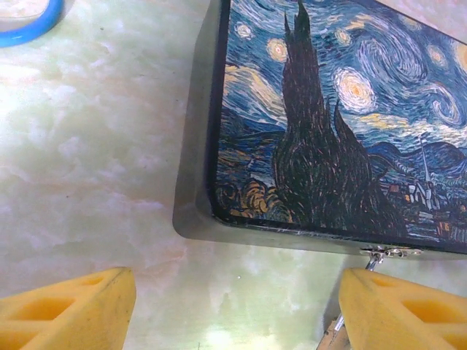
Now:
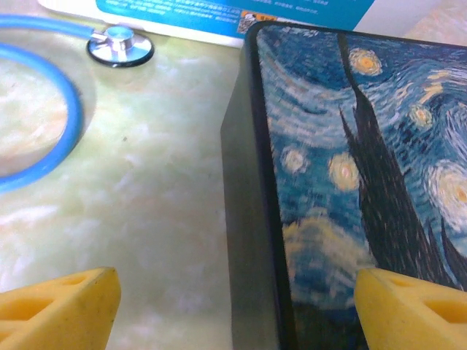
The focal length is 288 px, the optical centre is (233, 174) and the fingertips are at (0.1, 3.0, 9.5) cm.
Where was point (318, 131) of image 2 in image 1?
[265, 20]
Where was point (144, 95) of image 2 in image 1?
out of view
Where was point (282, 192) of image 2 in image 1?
[230, 46]
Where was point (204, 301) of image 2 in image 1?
[160, 162]
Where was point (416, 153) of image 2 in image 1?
[332, 57]
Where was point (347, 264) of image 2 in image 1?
[265, 100]
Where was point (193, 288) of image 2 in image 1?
[152, 151]
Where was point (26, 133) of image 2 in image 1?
[8, 4]
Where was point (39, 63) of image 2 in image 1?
out of view
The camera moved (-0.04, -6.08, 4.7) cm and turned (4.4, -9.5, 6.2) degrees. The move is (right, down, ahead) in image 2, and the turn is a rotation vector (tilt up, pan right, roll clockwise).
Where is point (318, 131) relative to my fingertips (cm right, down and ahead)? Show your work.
In image 1: (265, 20)
Lens distortion: small
Without the rotation = (265, 20) rotated by (-4.4, 9.5, -6.2) degrees = (297, 39)
Parallax in y = 39 - 131 = -92 px
Pixels from centre = 39 - 174 = -135 px
Depth = (focal length * move down - pixels from centre * move ahead) / parallax = (288 * (-6.08) - (-135) * 4.7) / (-92) = (-1751.04 - (-634.5)) / (-92) = -1116.54 / (-92) = 12.1 cm
Right of the camera = (x - centre x) * depth / focal length = (318 - 233) * 12.1 / 288 = 3.6 cm
Down from the camera = (y - centre y) * depth / focal length = (131 - 174) * 12.1 / 288 = -1.8 cm
Offset = (right, down, depth) - fingertips = (3.6, -1.8, 12.1) - (0.1, 3.0, 9.5) = (3.5, -4.8, 2.6) cm
Between the fingers? no
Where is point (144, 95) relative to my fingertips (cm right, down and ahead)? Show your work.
In image 1: out of view, so can't triangulate
Depth by eye ~ 20.5 cm
Right of the camera = (x - centre x) * depth / focal length = (144 - 233) * 20.5 / 288 = -6.3 cm
Down from the camera = (y - centre y) * depth / focal length = (95 - 174) * 20.5 / 288 = -5.6 cm
Offset = (right, down, depth) - fingertips = (-6.3, -5.6, 20.5) - (0.1, 3.0, 9.5) = (-6.4, -8.6, 11.0) cm
Between the fingers? no
